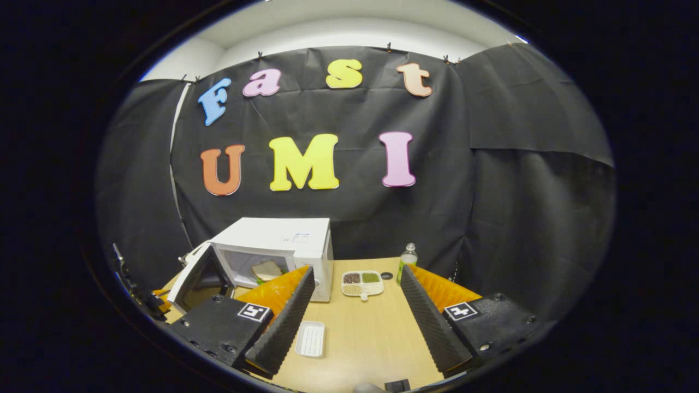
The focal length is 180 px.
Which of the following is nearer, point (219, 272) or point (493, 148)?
point (219, 272)

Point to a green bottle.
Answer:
(407, 261)

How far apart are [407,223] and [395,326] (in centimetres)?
60.9

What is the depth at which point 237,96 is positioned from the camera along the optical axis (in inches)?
26.49

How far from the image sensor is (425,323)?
73mm

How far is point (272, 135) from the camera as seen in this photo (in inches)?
30.95

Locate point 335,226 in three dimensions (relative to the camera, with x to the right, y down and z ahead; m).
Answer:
(-0.083, 0.153, 0.892)

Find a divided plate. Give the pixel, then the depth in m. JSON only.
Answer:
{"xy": [361, 283], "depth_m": 0.610}

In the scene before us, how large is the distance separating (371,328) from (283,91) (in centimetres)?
122.7

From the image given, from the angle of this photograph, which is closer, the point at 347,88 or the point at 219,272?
the point at 219,272

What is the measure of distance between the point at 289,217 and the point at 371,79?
3.150 ft

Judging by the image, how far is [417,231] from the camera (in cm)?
90.0

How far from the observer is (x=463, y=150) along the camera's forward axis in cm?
78.8

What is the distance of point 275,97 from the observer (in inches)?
28.42

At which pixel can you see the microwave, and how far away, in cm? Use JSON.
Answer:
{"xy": [284, 234], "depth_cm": 57.1}

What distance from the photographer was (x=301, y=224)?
69.1 cm

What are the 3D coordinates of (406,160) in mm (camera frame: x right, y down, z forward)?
(275, -228, 818)

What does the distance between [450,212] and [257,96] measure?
1.298 m

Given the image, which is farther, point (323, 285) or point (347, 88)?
point (347, 88)

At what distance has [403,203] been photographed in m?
0.869
